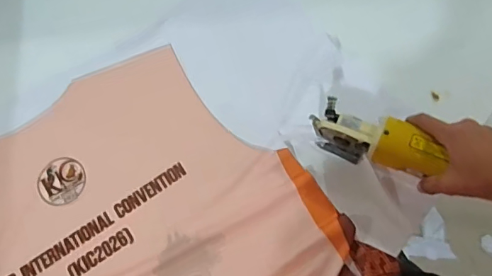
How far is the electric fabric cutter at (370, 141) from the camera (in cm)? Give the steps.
Edges: (309, 119), (448, 164)
True size across the view ≈ 18.8 cm
Size in pixels = √((448 − 309)² + (164 − 119)²) = 146 px
Focal length ≈ 460 px
Depth = focal length × true size ÷ size in pixels = 460 × 18.8 ÷ 146 = 59.2 cm
